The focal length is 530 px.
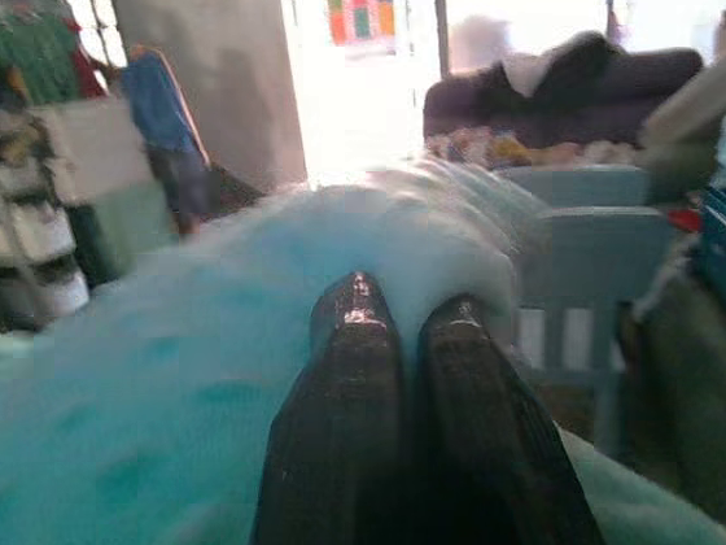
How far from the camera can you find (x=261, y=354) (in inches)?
3.88

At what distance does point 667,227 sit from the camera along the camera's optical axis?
3.131ft

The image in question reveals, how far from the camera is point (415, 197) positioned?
12.6 cm

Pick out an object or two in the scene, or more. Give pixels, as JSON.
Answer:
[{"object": "pillow", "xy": [126, 393]}]

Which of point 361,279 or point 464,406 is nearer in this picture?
point 464,406

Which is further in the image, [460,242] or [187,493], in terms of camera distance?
[460,242]

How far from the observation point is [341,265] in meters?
0.110

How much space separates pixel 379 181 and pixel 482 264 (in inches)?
2.04

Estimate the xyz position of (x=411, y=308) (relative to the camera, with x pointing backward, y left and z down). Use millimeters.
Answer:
(-87, -8, 6)

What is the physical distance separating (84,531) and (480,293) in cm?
7.1

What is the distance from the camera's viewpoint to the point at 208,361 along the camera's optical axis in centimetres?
9.9

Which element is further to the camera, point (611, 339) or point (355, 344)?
point (611, 339)

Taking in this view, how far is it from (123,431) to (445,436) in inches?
2.23

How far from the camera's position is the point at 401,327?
0.277 ft

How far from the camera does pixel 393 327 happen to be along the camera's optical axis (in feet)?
0.244

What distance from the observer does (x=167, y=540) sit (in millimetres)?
70

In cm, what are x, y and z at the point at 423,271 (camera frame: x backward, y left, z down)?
(-9.1, -1.0, 0.0)

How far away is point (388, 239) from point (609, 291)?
3.392ft
